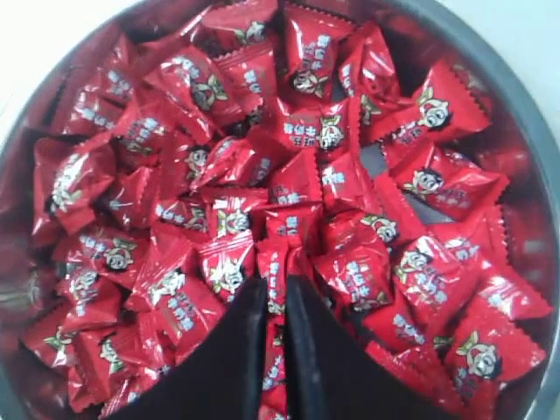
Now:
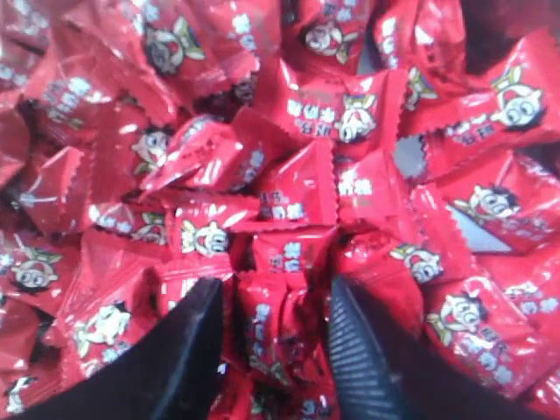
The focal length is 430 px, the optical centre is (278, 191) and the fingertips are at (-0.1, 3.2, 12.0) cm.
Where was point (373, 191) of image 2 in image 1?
[345, 180]
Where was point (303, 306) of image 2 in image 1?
[301, 259]
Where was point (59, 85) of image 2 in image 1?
[138, 124]
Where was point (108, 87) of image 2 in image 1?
[168, 123]
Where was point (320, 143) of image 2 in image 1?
[307, 150]
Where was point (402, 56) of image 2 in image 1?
[355, 88]
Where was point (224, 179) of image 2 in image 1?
[244, 177]
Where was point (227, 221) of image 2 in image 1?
[247, 208]
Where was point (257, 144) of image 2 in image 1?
[265, 153]
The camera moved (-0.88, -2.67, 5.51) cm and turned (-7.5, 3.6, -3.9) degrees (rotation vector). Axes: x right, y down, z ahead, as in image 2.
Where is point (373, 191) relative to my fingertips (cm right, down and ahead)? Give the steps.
Match in image 1: (345, 180)
Lens distortion: small
With the camera's turn undone = (345, 180) rotated by (7.5, -3.6, 3.9) degrees = (321, 127)
Shift in y = 127 - 191 = -64 px
Pixels from centre = 127 - 191 = -64 px
Depth = (focal length × move down - pixels from centre × move ahead) / shift = (430 × (-2.67) - (-64) × 5.51) / (-64) = (-1148.1 - (-352.64)) / (-64) = -795.46 / (-64) = 12.4 cm
Right of the camera = (x - centre x) × depth / focal length = (373 - 278) × 12.4 / 430 = 2.7 cm
Down from the camera = (y - centre y) × depth / focal length = (191 - 191) × 12.4 / 430 = 0.0 cm
Offset = (right, down, depth) - fingertips = (2.7, 0.0, 12.4) - (-0.1, 3.2, 12.0) = (2.8, -3.2, 0.4) cm
Is that point where the fingertips would close? no
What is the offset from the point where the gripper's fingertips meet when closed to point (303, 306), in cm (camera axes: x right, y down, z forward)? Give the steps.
Match in image 1: (301, 259)
Lens distortion: small
With the camera's turn undone = (301, 259) rotated by (7.5, -3.6, 3.9) degrees = (271, 203)
Shift in y = 203 - 306 = -103 px
Pixels from centre = 203 - 191 = 12 px
Depth = (focal length × move down - pixels from centre × move ahead) / shift = (430 × (-2.67) - 12 × 5.51) / (-103) = (-1148.1 - 66.12) / (-103) = -1214.22 / (-103) = 11.8 cm
Right of the camera = (x - centre x) × depth / focal length = (303 - 278) × 11.8 / 430 = 0.7 cm
Down from the camera = (y - centre y) × depth / focal length = (306 - 191) × 11.8 / 430 = 3.2 cm
Offset = (right, down, depth) - fingertips = (0.7, 3.2, 11.8) - (-0.1, 3.2, 12.0) = (0.8, 0.0, -0.2) cm
Is that point where the fingertips would close? yes
